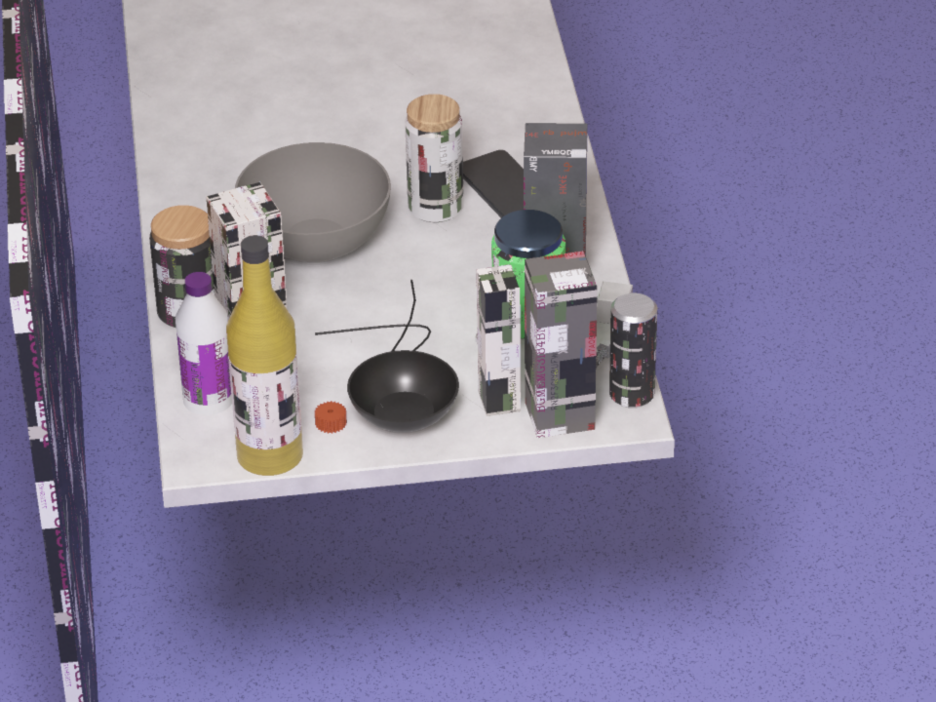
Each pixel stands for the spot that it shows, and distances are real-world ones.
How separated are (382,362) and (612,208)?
142.8cm

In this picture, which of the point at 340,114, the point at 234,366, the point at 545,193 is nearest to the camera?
the point at 234,366

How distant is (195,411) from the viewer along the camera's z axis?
355.2 centimetres

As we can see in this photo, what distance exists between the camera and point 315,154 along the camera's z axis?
3.837 metres

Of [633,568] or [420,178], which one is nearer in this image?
[420,178]

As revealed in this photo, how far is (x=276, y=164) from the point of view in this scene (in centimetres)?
382.7

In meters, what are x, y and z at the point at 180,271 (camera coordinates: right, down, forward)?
(-0.338, -0.094, 3.611)

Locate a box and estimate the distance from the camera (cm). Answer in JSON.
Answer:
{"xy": [498, 340], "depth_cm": 347.3}

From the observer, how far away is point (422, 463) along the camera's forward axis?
3.481 m

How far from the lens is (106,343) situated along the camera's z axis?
4.686 metres

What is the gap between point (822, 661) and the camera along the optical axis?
13.565ft

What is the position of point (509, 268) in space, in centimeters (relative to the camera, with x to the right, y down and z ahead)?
(4.7, -9.3, 346.0)

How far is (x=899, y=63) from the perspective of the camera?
206.41 inches

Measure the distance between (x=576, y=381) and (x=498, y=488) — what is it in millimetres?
963

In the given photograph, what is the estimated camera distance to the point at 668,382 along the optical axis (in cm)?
459.4

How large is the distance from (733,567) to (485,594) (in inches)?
13.79

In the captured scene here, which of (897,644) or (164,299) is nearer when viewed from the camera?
(164,299)

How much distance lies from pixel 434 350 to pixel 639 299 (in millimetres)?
283
